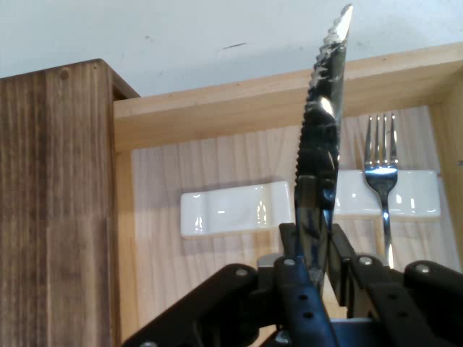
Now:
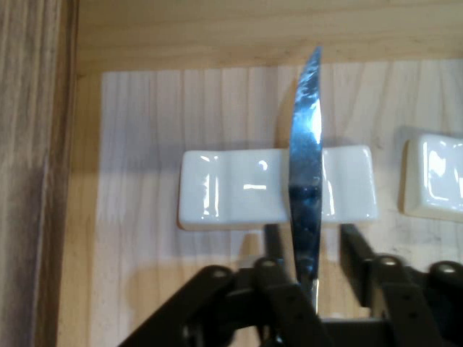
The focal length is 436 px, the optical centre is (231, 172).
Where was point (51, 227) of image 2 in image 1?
[112, 245]
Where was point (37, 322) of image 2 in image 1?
[111, 288]
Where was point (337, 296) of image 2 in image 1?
hidden
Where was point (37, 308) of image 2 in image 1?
[110, 282]
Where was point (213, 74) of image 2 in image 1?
[196, 144]
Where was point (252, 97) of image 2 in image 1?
[220, 155]
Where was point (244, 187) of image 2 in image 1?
[219, 212]
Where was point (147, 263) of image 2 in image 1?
[167, 262]
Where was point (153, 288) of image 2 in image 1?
[172, 276]
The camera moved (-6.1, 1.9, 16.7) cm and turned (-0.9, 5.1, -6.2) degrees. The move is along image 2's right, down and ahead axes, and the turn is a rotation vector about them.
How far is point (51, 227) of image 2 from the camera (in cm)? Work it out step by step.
In image 1: (112, 245)
Lens distortion: small
Corrected for the turn = (112, 245) rotated by (0.9, -5.1, 6.2) degrees = (62, 224)
Disparity in x = 62 - 51 = 11 px
Pixels from centre = 62 - 231 = -169 px
Depth = (focal length * move right - pixels from centre * move ahead) / disparity = (436 * (-6.1) - (-169) * 16.7) / 11 = (-2659.6 - (-2822.3)) / 11 = 162.7 / 11 = 14.8 cm
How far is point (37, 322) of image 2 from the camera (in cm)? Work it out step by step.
In image 1: (111, 288)
Lens distortion: small
Corrected for the turn = (111, 288) rotated by (0.9, -5.1, 6.2) degrees = (57, 268)
Disparity in y = 268 - 322 = -54 px
Pixels from centre = 268 - 172 = 96 px
Depth = (focal length * move down - pixels from centre * move ahead) / disparity = (436 * 1.9 - 96 * 16.7) / (-54) = (828.4 - 1603.2) / (-54) = -774.8 / (-54) = 14.3 cm
